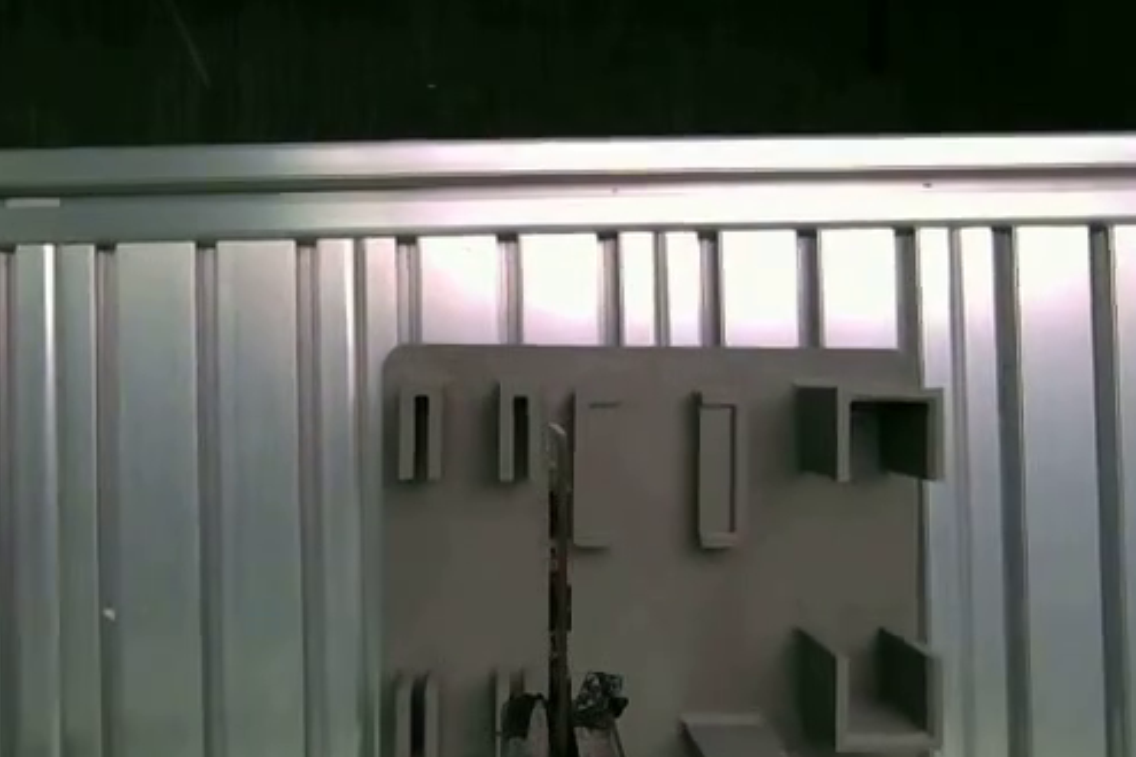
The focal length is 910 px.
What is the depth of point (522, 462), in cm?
34.4
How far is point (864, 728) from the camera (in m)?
0.319
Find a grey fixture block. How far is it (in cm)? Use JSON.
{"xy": [884, 439], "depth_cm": 34.9}
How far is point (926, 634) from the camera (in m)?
0.356
